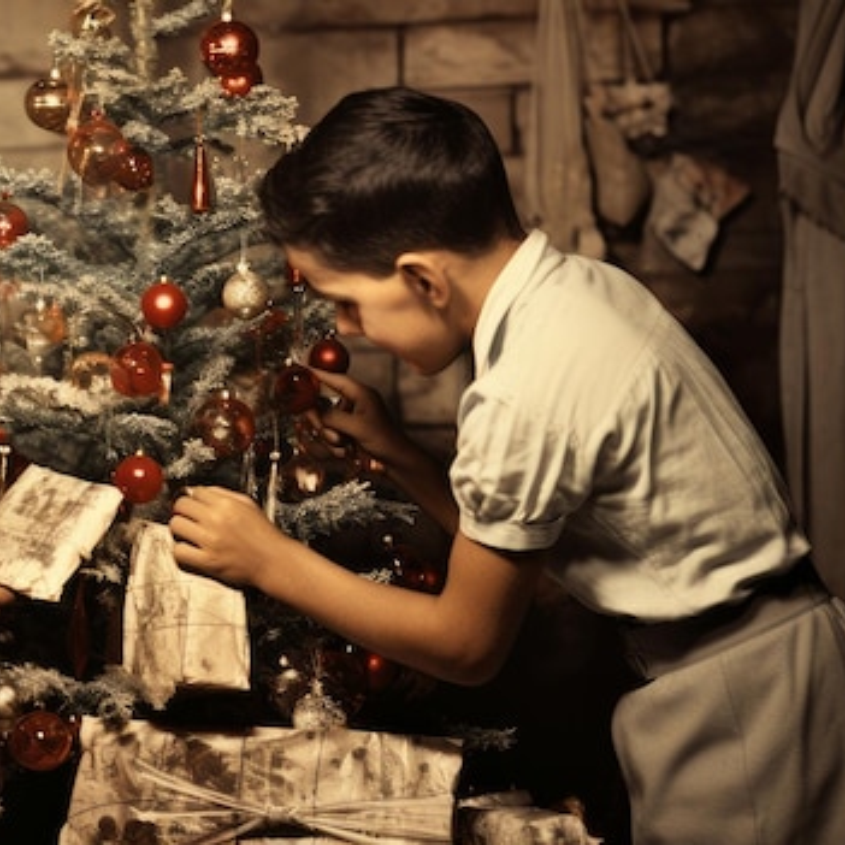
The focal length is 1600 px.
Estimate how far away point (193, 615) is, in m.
2.240
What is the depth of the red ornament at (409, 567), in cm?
253.3
